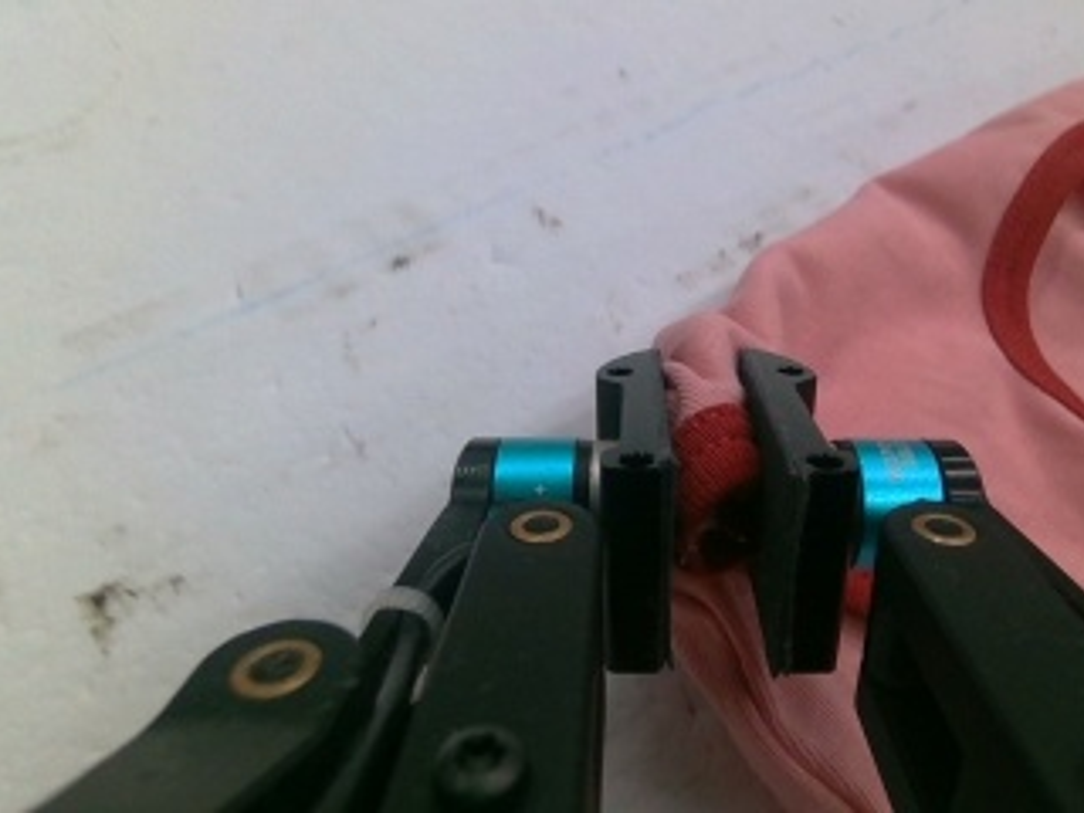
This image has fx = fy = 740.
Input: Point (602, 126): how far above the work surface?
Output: Relative to the work surface, the height of point (602, 126) is 0.0 in.
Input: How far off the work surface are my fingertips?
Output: The tool tip's height over the work surface is 0.7 in.
